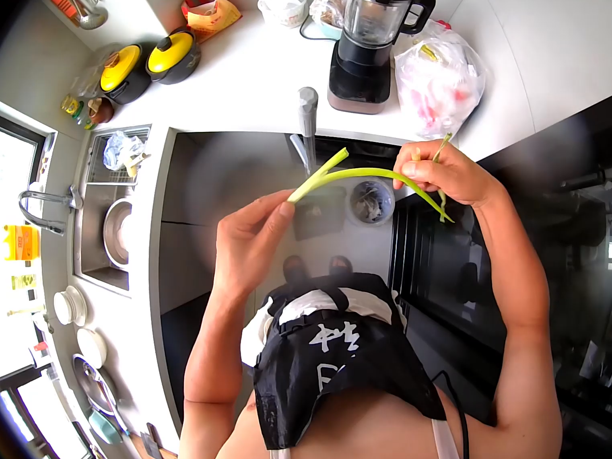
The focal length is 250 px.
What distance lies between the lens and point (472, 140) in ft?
1.911

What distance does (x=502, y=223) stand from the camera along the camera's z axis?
236 millimetres

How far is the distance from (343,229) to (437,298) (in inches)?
30.05

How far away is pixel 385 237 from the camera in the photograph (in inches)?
55.97

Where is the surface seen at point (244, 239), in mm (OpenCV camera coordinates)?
(-63, 10, 248)

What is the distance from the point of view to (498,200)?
0.747 feet

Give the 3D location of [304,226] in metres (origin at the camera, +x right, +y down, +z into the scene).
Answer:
(-0.008, -0.016, 1.362)

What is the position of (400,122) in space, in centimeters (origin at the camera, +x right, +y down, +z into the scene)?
(28.3, -33.1, 67.1)

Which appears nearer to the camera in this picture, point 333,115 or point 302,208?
point 333,115

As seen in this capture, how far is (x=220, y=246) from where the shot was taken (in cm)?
25.1

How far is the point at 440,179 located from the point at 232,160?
0.992 meters

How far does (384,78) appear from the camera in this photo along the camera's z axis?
649 millimetres

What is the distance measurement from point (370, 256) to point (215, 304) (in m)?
1.248

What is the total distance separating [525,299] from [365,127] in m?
0.656

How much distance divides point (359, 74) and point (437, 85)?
23.4 cm

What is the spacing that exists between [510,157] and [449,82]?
0.916 feet

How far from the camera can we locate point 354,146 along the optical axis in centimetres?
114.5

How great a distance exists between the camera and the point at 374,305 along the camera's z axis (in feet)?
1.566

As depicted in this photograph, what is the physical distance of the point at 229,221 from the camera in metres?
0.247
